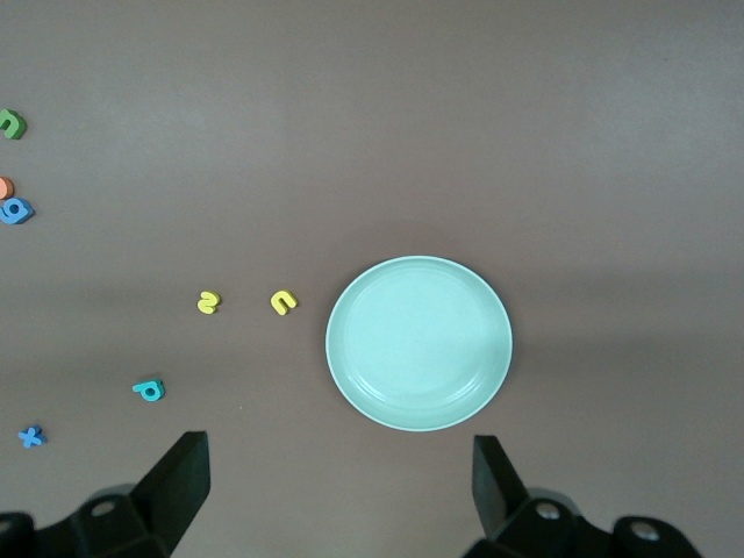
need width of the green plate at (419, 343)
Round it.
The green plate at (419, 343) has a width of 8 in.
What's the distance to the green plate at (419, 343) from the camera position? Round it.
In this image, the depth of the green plate at (419, 343) is roughly 20 in.
